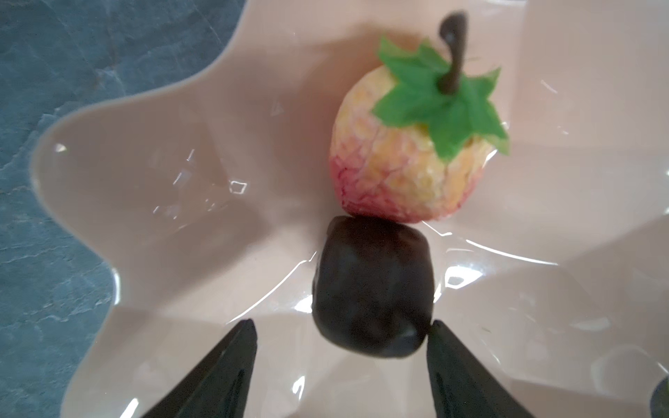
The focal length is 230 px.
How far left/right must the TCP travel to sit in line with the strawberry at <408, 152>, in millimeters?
19 millimeters to the right
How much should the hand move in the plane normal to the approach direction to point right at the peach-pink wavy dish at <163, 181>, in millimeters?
62 millimeters to the left, then 56 millimeters up
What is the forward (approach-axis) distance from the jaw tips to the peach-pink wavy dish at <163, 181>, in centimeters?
1.8 centimeters
